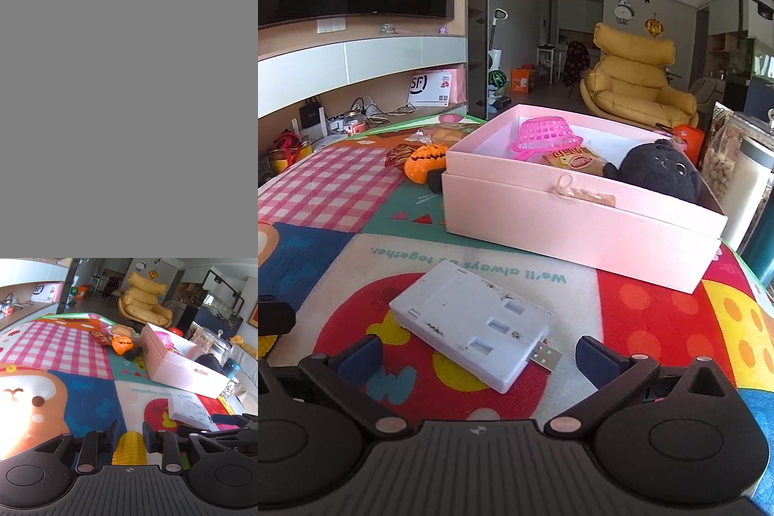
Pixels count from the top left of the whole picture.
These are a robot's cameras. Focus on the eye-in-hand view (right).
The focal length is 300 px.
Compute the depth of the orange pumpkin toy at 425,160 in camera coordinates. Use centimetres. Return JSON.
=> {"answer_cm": 27.3}
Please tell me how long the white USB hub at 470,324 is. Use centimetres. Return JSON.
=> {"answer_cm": 8.2}
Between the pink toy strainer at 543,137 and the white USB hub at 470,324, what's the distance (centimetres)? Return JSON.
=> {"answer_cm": 22.1}
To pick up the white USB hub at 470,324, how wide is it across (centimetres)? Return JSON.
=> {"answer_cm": 4.2}
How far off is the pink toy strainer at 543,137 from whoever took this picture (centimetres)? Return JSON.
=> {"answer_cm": 27.2}
